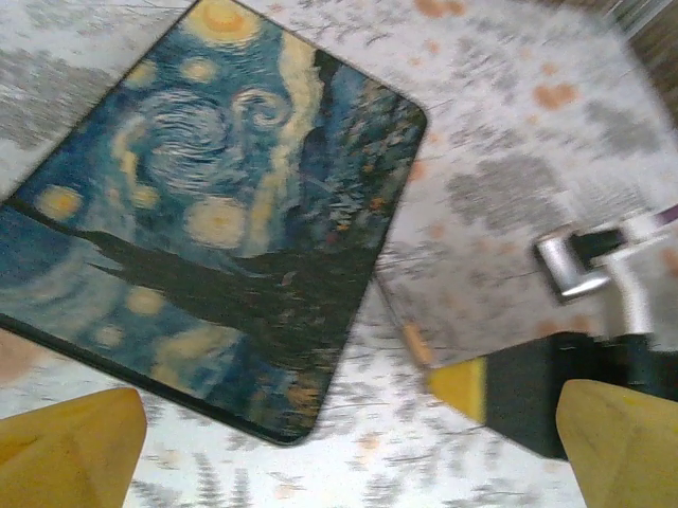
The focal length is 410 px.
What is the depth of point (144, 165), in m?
0.216
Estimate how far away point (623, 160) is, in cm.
50.4
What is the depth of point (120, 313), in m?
0.187
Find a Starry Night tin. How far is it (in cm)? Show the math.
Location: (212, 212)
Edges: (63, 142), (370, 272)
Size in pixels = √((370 - 63)² + (272 - 142)²) = 333 px
True size ≈ 17.5 cm
Depth = focal length · true size / size in pixels = 410 · 17.5 / 333 = 21.5 cm
